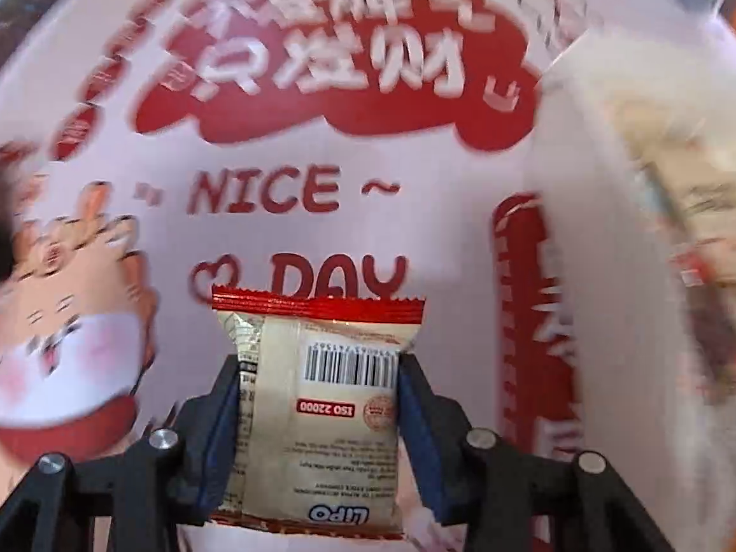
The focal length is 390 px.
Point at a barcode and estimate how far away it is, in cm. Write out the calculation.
Position in the image: (327, 363)
Endpoints: (306, 360), (396, 371)
Apparent size = √((396 − 306)² + (371 − 360)²) = 91 px
Physical size ≈ 2.7 cm
Depth = focal length × physical size ÷ apparent size = 390 × 2.7 ÷ 91 = 11.6 cm
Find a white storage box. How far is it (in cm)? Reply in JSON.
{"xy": [596, 240], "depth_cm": 13.1}
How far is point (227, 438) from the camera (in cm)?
8.7
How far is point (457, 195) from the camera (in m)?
0.203
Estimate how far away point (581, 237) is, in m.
0.145
